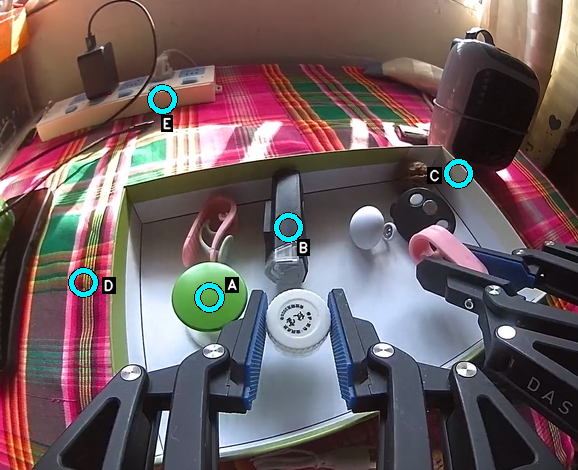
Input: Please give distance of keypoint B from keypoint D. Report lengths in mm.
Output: 138
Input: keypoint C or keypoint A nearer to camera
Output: keypoint A
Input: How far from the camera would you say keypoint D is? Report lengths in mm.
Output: 142
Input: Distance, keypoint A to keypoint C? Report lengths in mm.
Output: 201
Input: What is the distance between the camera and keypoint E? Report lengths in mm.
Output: 269
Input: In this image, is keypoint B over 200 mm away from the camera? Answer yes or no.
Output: No.
